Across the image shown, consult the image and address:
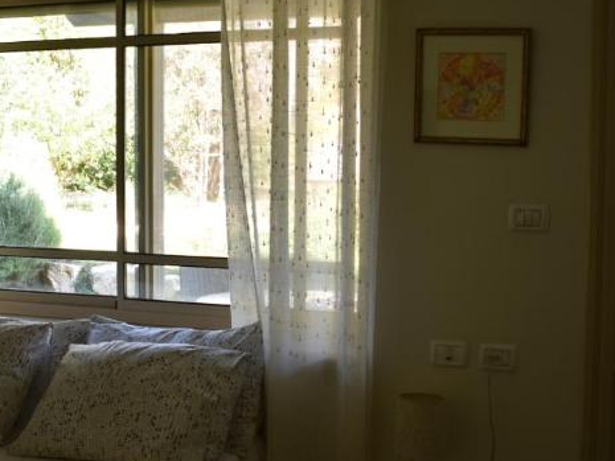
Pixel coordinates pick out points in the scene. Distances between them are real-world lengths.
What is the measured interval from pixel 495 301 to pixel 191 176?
1.21 metres

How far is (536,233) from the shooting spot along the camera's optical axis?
3.22m

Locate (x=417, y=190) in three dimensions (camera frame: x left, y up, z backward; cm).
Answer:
(-35, 13, -333)

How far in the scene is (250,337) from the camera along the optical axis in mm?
3353

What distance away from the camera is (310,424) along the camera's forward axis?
11.0 ft

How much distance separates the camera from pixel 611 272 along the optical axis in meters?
3.14

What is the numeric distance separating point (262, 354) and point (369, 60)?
1004 mm

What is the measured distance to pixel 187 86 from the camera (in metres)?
3.78

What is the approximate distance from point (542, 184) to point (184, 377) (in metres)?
1.24

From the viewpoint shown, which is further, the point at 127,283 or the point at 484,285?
the point at 127,283

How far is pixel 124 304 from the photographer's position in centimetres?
389

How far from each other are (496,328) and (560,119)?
67cm

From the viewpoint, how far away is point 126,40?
12.6 feet

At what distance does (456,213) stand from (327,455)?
885 mm

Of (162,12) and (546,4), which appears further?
(162,12)

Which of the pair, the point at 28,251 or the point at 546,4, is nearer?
the point at 546,4

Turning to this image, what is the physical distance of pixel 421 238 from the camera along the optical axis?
3339mm

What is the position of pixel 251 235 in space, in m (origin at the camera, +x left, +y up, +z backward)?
(0.18, -0.02, -3.38)

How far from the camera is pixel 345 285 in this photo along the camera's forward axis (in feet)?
10.8

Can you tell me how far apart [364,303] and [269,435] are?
0.53 meters

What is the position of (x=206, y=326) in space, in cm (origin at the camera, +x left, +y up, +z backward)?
(36, -35, -373)
